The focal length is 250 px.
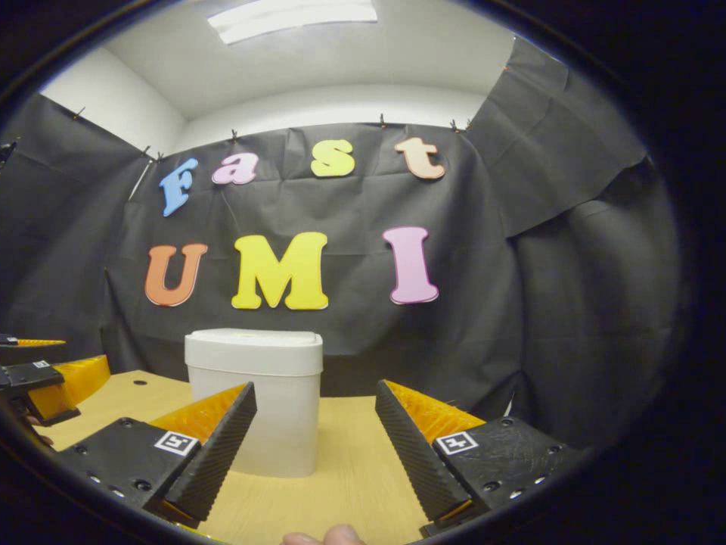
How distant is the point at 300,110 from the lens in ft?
4.787

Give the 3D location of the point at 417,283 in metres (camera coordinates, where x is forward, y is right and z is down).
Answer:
(0.778, 0.178, 0.039)

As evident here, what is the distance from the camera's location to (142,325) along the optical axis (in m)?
0.675

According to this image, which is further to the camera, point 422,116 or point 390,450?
point 422,116

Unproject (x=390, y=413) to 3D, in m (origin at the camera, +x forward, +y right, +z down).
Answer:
(0.120, 0.020, 0.093)

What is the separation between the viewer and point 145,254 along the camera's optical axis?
2.509 feet

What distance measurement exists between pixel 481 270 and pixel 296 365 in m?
0.737

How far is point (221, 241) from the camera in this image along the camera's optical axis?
0.819 metres

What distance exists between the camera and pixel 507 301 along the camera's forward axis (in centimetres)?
75.0

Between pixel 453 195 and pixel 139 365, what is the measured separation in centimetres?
152.8

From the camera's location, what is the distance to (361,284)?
80.1 cm

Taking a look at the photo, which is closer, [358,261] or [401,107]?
[358,261]

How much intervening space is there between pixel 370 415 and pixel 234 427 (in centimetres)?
60.7

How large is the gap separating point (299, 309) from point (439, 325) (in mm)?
471

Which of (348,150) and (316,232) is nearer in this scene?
(316,232)

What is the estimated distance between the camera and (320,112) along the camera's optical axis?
4.782 ft

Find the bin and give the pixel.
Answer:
(255, 400)

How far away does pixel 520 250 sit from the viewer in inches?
29.12
